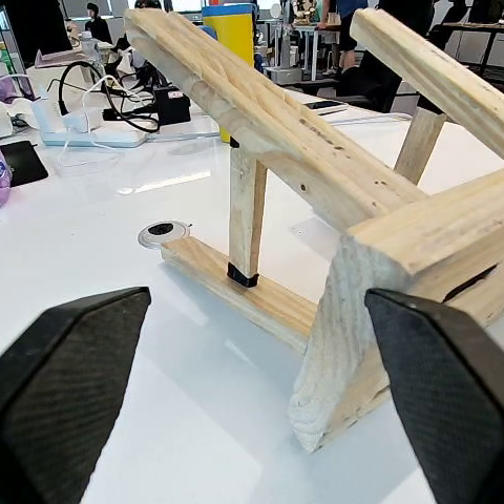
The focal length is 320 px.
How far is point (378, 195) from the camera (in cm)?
11.9
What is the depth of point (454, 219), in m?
0.099
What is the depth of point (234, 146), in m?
0.172
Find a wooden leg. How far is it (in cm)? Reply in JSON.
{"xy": [426, 126], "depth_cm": 25.4}
